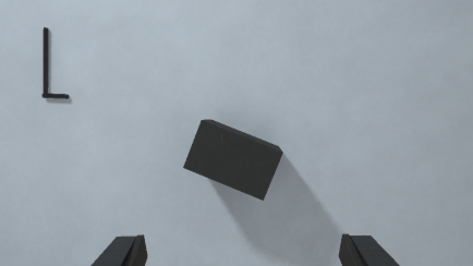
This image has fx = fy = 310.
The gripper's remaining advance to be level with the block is one hundred eighty-six millimetres.
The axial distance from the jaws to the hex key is two hundred ninety millimetres.
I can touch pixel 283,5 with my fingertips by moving fifty-one millimetres to the right, fifty-nine millimetres up and three hundred two millimetres forward.
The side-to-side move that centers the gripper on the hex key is two hundred thirty-one millimetres to the left.
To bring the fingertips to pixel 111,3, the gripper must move one hundred forty-nine millimetres to the left, sixty-one millimetres up and three hundred eighteen millimetres forward.
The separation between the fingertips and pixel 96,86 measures three hundred thirty-two millimetres.
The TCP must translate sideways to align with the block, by four millimetres to the left.
